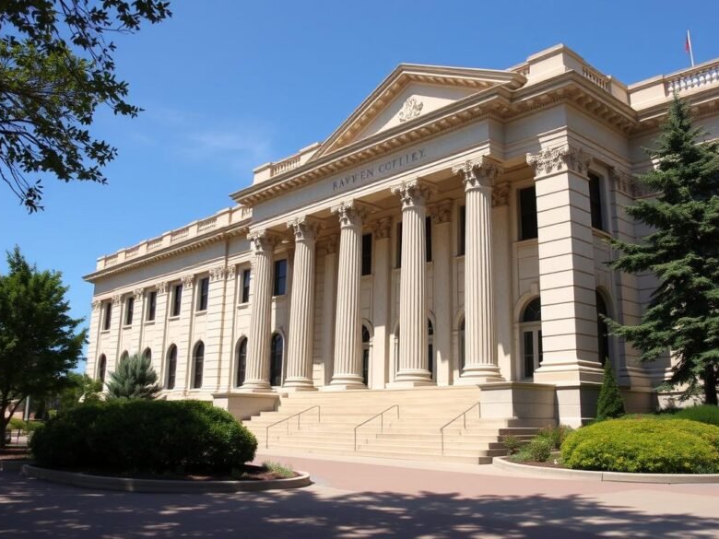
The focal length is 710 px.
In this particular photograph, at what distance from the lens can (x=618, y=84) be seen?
26967 millimetres

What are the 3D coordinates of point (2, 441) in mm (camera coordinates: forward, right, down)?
(22360, -11048, 5340)

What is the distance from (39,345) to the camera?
22500 millimetres

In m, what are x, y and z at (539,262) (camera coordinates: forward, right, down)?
(24.04, 6.21, -0.25)

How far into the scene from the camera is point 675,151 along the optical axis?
21474mm

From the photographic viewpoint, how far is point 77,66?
1211 cm

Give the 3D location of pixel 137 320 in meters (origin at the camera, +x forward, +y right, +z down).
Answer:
(49.99, -15.45, 3.54)

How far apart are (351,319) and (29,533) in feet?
71.0

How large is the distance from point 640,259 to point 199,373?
29886mm

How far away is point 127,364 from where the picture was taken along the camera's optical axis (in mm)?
38754

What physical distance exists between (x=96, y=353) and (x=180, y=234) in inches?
501

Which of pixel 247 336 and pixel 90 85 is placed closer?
pixel 90 85

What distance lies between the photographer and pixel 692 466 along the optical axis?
13.6m

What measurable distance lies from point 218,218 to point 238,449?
3203 cm

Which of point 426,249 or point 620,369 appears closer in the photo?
point 620,369

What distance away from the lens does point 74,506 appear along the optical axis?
10.1m

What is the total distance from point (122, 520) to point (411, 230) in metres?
19.5

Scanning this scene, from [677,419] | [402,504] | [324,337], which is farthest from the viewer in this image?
[324,337]

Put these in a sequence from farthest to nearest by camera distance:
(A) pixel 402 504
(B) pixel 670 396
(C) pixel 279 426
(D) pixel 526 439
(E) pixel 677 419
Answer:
(C) pixel 279 426 → (B) pixel 670 396 → (D) pixel 526 439 → (E) pixel 677 419 → (A) pixel 402 504

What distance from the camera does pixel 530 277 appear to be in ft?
86.0

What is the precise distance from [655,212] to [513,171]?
24.4 feet

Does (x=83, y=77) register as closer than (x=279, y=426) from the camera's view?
Yes

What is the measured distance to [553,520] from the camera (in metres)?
8.94
